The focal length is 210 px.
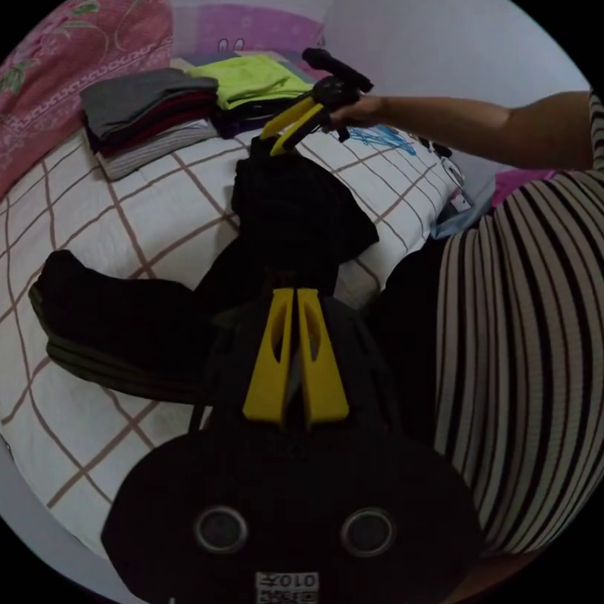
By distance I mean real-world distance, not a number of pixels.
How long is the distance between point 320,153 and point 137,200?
0.68 meters

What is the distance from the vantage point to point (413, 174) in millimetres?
976

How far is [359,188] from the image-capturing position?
0.71 meters

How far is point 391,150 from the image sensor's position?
0.98 m

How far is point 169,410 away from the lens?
0.28 m

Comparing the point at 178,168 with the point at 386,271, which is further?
the point at 386,271

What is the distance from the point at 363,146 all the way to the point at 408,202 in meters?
0.38

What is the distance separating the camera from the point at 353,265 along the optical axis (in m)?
0.58

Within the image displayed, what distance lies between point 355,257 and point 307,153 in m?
0.47

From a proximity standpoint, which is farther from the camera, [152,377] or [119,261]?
[119,261]

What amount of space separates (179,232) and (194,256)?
7.4 cm

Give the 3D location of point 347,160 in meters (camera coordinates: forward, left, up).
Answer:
(0.753, -0.205, 0.602)

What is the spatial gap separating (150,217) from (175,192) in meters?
0.10

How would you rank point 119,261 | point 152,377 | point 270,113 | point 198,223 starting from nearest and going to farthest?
point 152,377 < point 119,261 < point 198,223 < point 270,113

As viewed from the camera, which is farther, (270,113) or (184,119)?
(270,113)

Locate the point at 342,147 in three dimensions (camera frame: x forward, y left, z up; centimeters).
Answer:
(77.6, -19.7, 70.1)

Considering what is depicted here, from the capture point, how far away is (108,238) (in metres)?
0.33

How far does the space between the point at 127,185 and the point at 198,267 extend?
0.34 metres

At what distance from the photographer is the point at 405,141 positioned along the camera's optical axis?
1.15 m

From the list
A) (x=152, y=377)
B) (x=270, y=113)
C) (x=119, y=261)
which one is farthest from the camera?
(x=270, y=113)

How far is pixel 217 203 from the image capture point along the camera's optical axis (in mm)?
459

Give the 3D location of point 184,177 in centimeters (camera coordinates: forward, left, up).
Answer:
(44.4, 31.9, 34.0)

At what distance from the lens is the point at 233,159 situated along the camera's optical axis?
0.52 metres
